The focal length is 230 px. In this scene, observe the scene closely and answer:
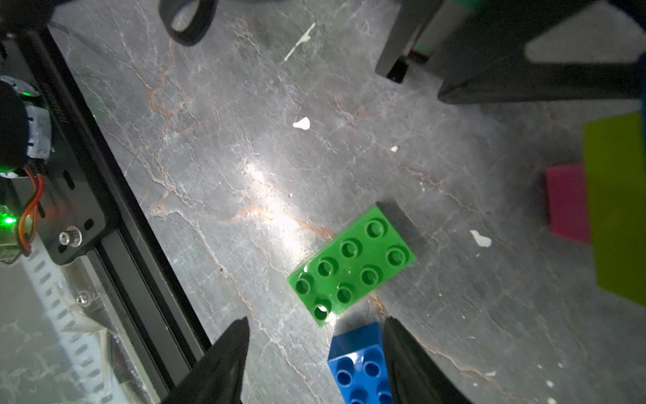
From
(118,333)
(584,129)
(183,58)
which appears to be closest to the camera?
(584,129)

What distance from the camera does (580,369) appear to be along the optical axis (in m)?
0.116

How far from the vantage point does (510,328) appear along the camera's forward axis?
0.122m

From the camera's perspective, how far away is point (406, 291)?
0.133 m

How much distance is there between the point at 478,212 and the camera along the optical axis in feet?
0.396

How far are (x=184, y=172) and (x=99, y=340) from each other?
153 millimetres

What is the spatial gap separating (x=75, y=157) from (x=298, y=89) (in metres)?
0.174

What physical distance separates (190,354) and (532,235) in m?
0.231

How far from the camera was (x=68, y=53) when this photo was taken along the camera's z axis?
0.176m

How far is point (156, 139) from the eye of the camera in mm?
163

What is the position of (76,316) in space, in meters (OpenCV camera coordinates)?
(-0.201, 0.089, 0.188)

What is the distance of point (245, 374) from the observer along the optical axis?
16.2 centimetres

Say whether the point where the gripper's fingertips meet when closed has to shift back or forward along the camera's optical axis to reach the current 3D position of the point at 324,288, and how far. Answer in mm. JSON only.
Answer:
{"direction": "forward", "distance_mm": 29}

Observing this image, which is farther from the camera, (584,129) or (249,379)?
(249,379)

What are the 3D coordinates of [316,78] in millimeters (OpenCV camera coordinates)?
(0, -68, 134)

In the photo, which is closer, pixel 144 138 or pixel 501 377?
pixel 501 377

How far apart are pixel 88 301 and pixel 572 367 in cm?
32.6

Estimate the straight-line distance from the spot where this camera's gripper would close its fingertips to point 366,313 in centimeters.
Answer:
5.5

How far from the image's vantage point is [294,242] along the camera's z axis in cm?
14.6

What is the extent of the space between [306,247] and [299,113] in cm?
7.7

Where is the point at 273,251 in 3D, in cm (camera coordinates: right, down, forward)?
(-2.9, 3.1, 14.9)

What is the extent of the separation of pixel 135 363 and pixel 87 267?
82 mm

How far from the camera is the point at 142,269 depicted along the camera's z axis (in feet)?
0.572

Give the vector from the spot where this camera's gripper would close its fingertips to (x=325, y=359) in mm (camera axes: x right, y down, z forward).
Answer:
(4, 45, 53)

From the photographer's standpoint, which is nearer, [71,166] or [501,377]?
[501,377]

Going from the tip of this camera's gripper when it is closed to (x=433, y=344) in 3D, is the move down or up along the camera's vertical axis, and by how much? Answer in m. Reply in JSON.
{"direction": "down", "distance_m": 0.027}

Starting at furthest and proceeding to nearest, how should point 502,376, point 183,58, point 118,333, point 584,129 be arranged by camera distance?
point 118,333, point 183,58, point 502,376, point 584,129
